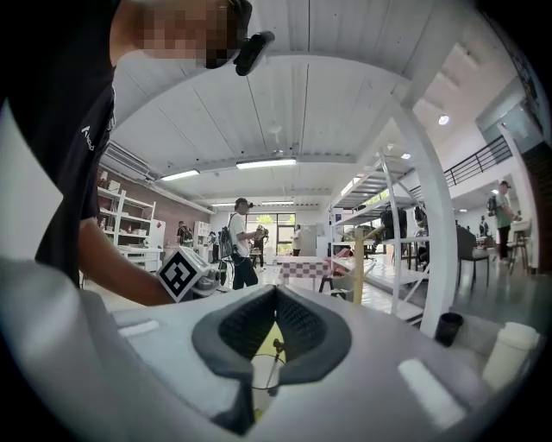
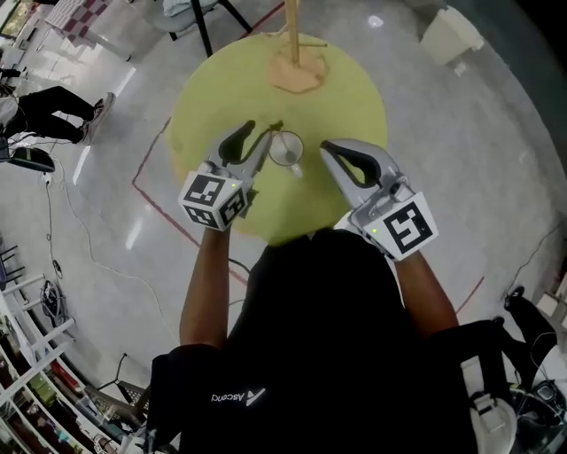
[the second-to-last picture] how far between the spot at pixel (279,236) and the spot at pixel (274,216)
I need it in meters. 0.84 meters.
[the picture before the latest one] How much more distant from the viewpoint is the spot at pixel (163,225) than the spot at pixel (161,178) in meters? 0.63 meters.
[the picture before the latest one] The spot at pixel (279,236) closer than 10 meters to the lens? Yes.
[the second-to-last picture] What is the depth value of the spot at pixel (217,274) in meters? 0.24 meters.
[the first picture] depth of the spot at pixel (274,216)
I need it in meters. 5.28 meters.
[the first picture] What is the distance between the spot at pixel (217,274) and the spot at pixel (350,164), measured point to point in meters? 3.25 meters.
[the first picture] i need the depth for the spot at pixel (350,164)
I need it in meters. 2.58 meters.
